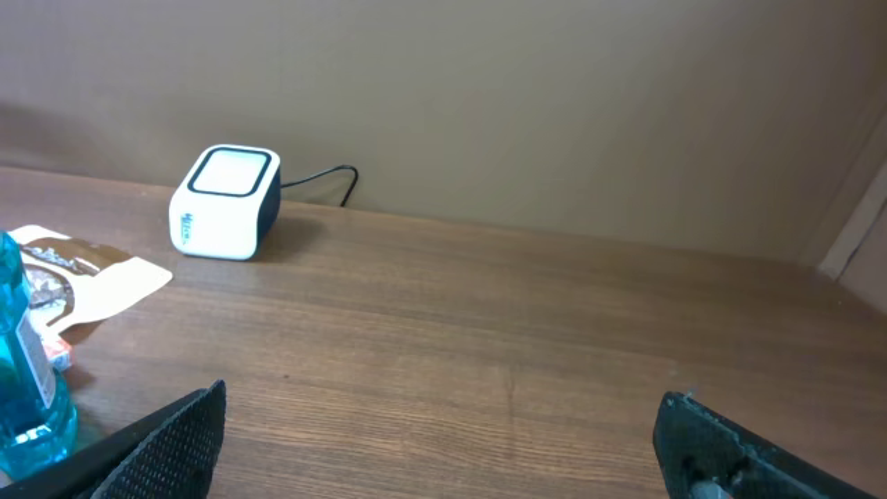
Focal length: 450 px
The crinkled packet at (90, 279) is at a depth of 39.0 cm.
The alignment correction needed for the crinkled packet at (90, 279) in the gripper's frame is 30.7 cm to the left and 11.5 cm down.
